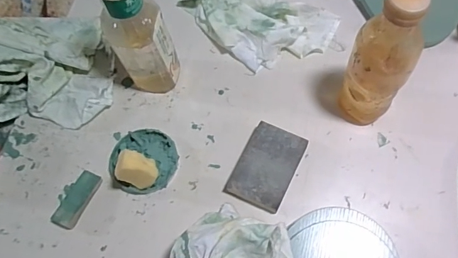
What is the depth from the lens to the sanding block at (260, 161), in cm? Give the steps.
Edge pixels: (282, 129), (248, 203)
True size across the line of sight ≈ 10.2 cm
Apparent size = sqrt((282 - 248)^2 + (203 - 129)^2) = 81 px
Focal length ≈ 380 px
Depth = focal length * true size / apparent size = 380 * 10.2 / 81 = 47.9 cm
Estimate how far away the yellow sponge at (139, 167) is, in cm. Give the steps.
Edge pixels: (116, 161), (157, 178)
True size across the line of sight ≈ 5.2 cm
Apparent size = sqrt((157 - 116)^2 + (178 - 161)^2) = 44 px
Depth = focal length * true size / apparent size = 380 * 5.2 / 44 = 44.9 cm
